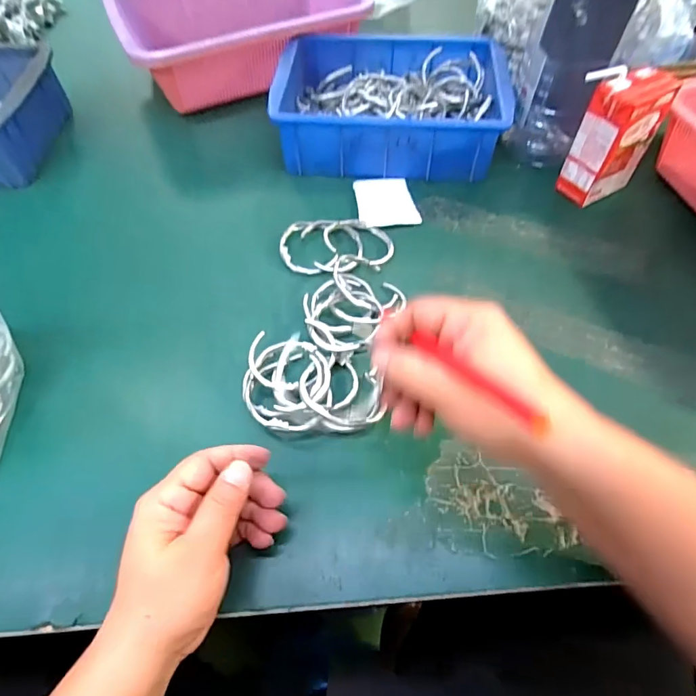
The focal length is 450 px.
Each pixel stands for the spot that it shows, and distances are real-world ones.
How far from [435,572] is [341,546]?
0.062m

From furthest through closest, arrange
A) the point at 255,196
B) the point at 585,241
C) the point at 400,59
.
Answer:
the point at 400,59 > the point at 255,196 > the point at 585,241

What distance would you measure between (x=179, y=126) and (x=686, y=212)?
57.8cm

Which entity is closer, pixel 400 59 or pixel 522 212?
pixel 522 212

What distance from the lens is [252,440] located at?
336 millimetres

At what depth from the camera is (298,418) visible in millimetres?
325

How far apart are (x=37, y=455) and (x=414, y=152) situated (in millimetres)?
434

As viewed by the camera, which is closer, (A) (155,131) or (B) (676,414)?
(B) (676,414)

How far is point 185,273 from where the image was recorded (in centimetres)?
41.5

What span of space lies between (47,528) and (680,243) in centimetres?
58.4

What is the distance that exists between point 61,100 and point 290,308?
424 millimetres

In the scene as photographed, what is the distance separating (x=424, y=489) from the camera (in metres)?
0.314

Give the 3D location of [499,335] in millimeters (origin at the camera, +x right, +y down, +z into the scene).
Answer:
(78, -6, 229)

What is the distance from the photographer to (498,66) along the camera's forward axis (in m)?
0.478

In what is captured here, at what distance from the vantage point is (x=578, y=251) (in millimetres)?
430

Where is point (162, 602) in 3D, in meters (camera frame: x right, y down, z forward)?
(-0.093, 0.128, 0.224)

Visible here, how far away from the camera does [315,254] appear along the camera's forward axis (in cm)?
42.9

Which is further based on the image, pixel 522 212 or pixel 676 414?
pixel 522 212

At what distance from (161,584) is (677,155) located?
1.859 ft

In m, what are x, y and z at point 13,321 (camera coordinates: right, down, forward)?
(-0.278, -0.022, 0.370)

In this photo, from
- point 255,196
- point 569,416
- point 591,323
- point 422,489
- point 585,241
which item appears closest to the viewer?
point 569,416

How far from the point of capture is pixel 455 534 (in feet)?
0.976

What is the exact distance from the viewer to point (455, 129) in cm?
44.3
